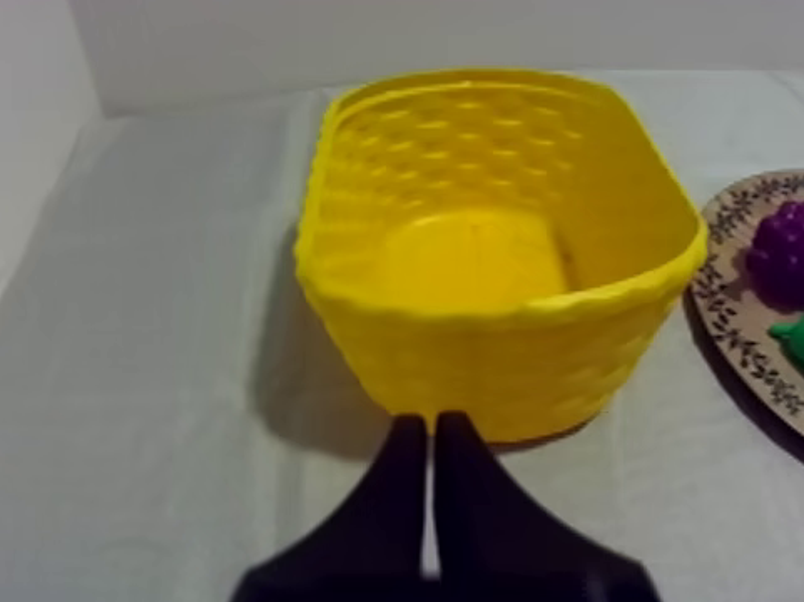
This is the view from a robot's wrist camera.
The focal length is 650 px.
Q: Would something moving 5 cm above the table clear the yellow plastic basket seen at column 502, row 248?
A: No
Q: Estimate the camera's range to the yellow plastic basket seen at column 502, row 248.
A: 45.1 cm
